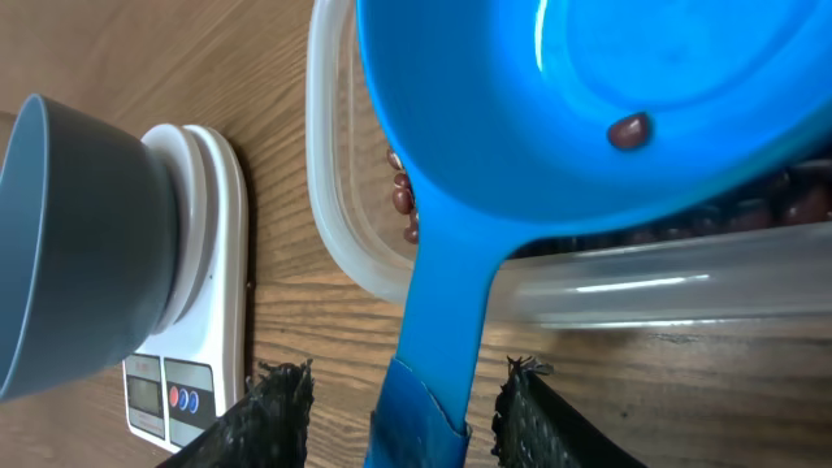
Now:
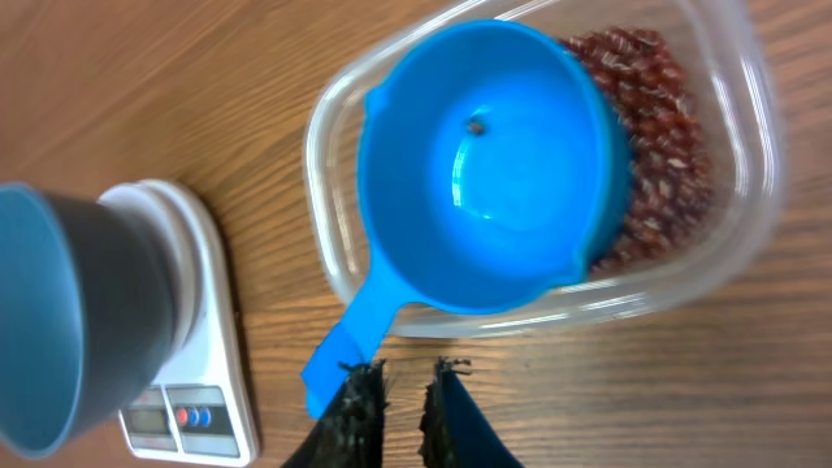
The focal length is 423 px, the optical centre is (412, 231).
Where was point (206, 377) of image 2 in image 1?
[200, 353]
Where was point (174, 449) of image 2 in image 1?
[162, 435]
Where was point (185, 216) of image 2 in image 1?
[212, 161]
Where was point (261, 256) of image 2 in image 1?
[285, 218]
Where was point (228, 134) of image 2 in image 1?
[275, 77]
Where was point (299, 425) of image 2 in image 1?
hidden
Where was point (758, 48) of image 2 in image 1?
out of view
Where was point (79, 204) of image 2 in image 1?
[93, 123]
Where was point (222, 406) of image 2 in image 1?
[210, 390]
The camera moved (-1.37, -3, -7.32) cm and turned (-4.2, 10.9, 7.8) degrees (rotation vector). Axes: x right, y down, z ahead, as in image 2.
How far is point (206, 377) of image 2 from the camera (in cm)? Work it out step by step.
Same point in image 1: (200, 353)
Lens distortion: small
With the camera's turn undone = (200, 353) rotated by (4.2, -10.9, -7.8) degrees = (113, 368)
Disparity in x = 113 - 206 = -93 px
Pixels from centre = 113 - 412 = -299 px
Depth = (focal length · move right - pixels from centre · move ahead) / disparity = (423 · (-1.37) - (-299) · (-7.32)) / (-93) = (-579.51 - 2188.68) / (-93) = -2768.19 / (-93) = 29.8 cm
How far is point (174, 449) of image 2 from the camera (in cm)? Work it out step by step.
Same point in image 1: (162, 435)
Lens distortion: small
With the camera's turn undone = (162, 435) rotated by (4.2, -10.9, -7.8) degrees = (84, 463)
Disparity in x = 84 - 174 = -90 px
Pixels from centre = 84 - 412 = -328 px
Depth = (focal length · move right - pixels from centre · move ahead) / disparity = (423 · (-1.37) - (-328) · (-7.32)) / (-90) = (-579.51 - 2400.96) / (-90) = -2980.47 / (-90) = 33.1 cm
